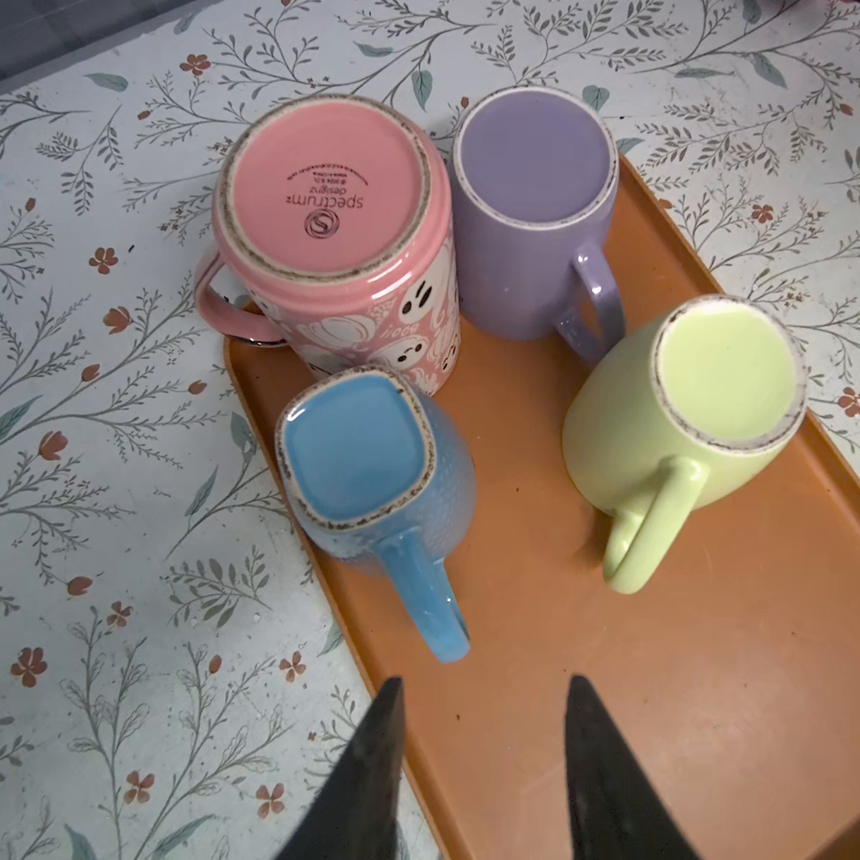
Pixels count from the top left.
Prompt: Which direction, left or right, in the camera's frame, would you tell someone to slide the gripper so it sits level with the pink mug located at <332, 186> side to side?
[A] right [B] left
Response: [B]

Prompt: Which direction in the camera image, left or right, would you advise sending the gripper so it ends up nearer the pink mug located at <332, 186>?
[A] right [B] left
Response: [B]

